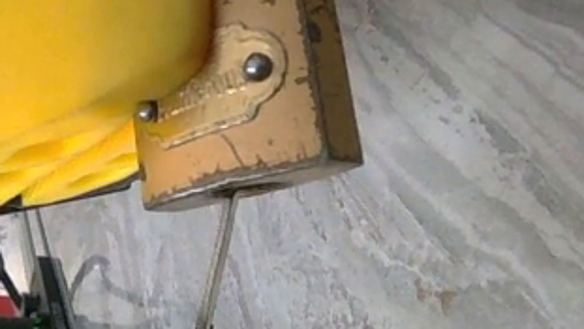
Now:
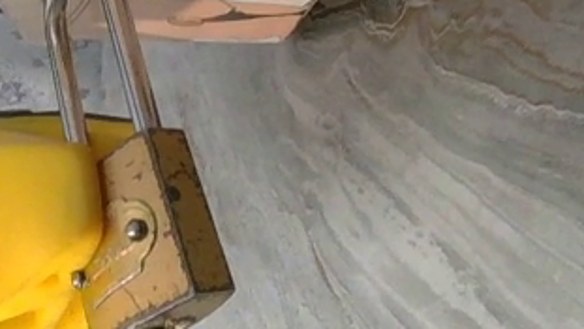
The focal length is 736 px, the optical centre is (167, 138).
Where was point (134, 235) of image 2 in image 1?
moved
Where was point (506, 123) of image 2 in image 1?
out of view
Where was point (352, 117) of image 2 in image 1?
out of view
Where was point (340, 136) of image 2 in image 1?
out of view
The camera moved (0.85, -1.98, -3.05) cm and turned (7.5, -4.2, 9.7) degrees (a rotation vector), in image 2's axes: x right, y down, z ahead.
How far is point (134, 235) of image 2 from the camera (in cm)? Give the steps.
Same point in image 1: it moved, so can't triangulate
Depth ≈ 10.9 cm
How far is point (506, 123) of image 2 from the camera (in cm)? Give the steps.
Same point in image 1: out of view, so can't triangulate
Depth ≈ 14.1 cm
